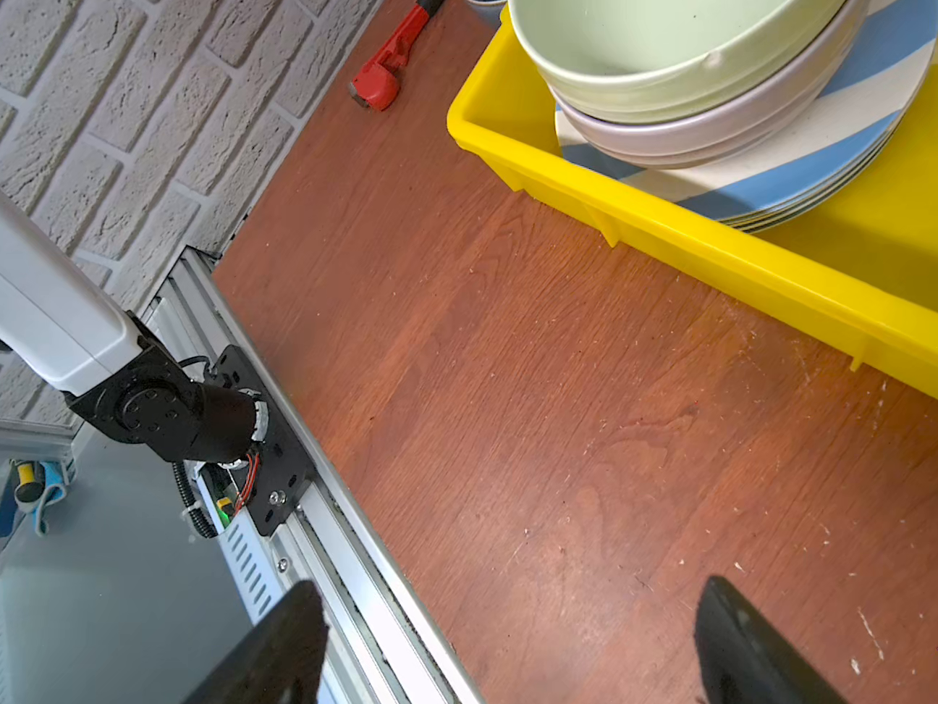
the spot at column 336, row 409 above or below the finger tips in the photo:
above
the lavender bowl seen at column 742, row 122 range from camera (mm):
216
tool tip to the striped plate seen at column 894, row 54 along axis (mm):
205
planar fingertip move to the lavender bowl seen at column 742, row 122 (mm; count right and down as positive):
(+107, -67)
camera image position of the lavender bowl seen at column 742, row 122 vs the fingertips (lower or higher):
higher
